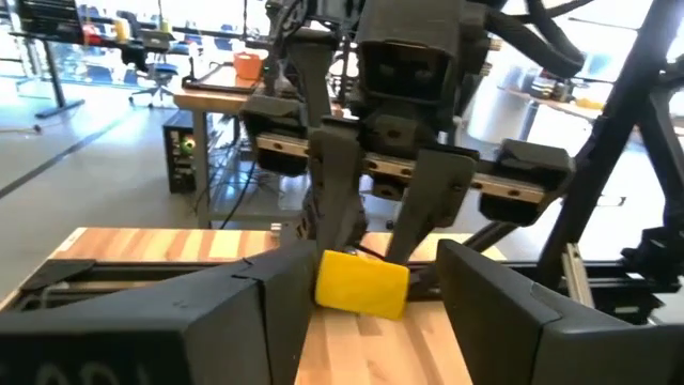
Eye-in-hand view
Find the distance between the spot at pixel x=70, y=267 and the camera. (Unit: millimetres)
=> 466 millimetres.
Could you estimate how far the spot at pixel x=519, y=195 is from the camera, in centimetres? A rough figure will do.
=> 19 centimetres.
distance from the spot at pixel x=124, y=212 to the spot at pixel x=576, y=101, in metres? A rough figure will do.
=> 3.99 metres.
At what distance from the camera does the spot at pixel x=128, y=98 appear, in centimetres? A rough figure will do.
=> 409 centimetres.
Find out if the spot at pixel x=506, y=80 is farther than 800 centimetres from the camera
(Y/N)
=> N.
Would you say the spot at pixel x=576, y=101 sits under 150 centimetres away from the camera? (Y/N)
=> N.
